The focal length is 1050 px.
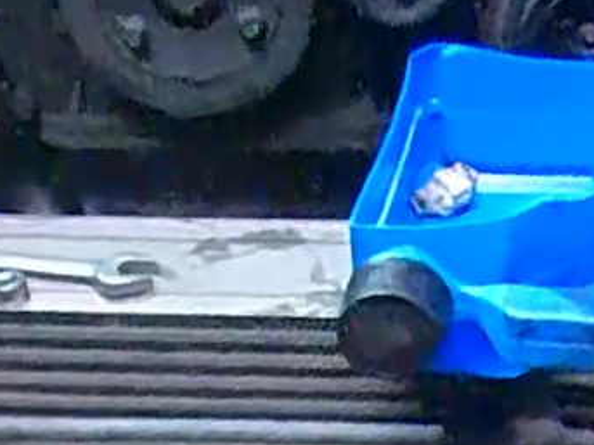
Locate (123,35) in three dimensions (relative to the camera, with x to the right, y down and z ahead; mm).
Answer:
(-94, -102, 576)

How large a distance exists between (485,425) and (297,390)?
0.09 m

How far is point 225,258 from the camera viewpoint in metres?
0.52

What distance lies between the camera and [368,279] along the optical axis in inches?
14.95

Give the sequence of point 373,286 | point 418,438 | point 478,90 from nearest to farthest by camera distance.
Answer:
1. point 373,286
2. point 418,438
3. point 478,90

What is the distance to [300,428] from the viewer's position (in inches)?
19.43

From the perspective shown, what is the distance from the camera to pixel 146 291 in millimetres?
495

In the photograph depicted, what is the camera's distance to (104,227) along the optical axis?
54.3cm

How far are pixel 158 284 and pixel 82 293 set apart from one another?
1.36 inches

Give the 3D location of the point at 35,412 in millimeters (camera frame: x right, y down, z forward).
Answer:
(-121, 88, 497)

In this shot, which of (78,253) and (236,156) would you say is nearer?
(78,253)

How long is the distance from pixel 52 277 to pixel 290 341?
11.9 centimetres

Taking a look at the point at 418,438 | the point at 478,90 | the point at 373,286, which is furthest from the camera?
the point at 478,90

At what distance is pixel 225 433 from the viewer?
495mm

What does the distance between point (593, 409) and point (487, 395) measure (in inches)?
1.90

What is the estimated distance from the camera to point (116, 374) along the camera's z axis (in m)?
0.49

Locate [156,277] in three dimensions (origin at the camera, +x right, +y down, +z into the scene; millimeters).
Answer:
(-66, 26, 498)

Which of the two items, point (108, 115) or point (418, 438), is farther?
point (108, 115)

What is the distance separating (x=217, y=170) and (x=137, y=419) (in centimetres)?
26.3

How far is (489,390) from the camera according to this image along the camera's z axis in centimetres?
46.6

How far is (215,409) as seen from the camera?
0.49 metres

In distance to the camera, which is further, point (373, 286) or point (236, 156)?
point (236, 156)

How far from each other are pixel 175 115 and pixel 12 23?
0.13m
